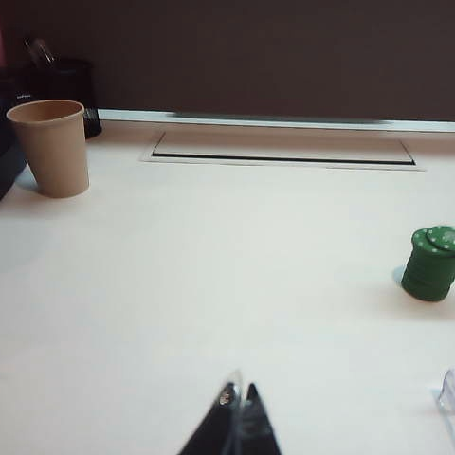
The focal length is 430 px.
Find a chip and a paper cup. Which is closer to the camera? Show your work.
Chip: pixel (449, 239), depth ≈ 35.4 cm
Paper cup: pixel (52, 146), depth ≈ 45.5 cm
Depths: 35.4 < 45.5
Closer to the camera: chip
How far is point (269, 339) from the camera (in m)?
0.33
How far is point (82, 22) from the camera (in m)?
0.62
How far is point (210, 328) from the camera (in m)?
0.33
